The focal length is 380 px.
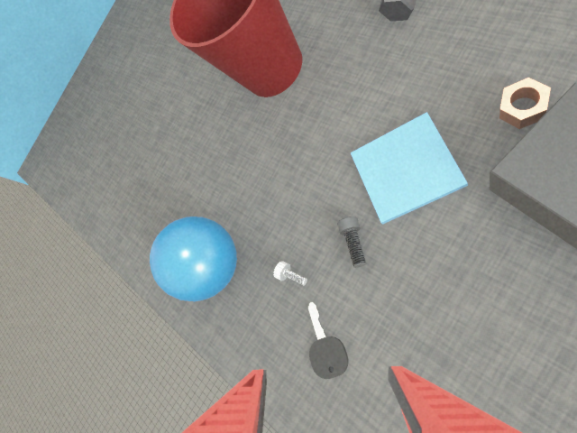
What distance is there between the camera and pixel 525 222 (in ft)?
0.780

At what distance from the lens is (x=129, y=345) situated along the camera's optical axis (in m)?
1.359

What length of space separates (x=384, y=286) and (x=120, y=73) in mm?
412

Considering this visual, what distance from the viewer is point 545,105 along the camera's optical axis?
0.775ft

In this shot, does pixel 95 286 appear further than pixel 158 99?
Yes

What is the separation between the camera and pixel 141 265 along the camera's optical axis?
0.376 m

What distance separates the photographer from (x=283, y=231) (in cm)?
31.3

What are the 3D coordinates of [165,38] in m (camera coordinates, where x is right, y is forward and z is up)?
(-0.145, 0.450, 0.210)

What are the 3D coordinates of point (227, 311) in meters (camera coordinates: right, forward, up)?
(-0.051, 0.318, -0.079)

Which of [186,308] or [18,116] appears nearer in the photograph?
[186,308]

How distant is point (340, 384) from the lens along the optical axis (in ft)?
0.863

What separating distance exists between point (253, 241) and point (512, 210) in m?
0.192

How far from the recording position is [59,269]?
5.391 ft

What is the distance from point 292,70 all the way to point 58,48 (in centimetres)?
35.4

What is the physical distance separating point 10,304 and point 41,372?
0.408 meters

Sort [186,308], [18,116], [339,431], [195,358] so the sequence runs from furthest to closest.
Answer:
[195,358]
[18,116]
[186,308]
[339,431]

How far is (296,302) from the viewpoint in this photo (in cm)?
29.3
